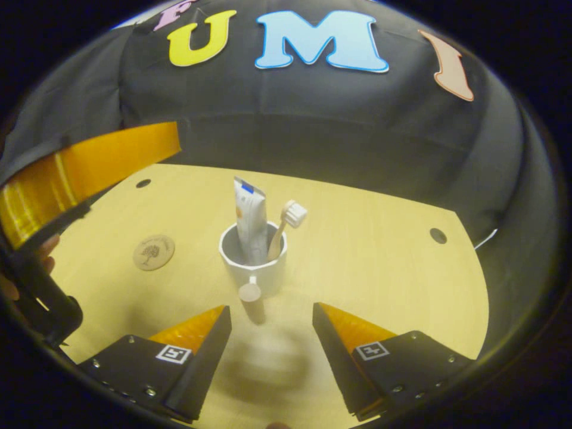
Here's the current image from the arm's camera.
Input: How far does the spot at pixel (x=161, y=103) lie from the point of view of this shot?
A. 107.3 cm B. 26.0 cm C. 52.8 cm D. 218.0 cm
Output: C
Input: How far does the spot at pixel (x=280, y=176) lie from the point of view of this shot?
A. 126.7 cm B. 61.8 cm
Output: B
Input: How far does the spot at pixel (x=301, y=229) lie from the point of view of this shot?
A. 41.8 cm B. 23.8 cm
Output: A
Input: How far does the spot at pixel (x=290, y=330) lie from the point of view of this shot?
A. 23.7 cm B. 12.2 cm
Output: A
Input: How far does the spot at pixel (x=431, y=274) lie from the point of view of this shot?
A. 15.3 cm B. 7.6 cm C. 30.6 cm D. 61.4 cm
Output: C
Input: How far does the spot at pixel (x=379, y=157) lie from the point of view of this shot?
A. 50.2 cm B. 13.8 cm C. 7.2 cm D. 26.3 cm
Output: A
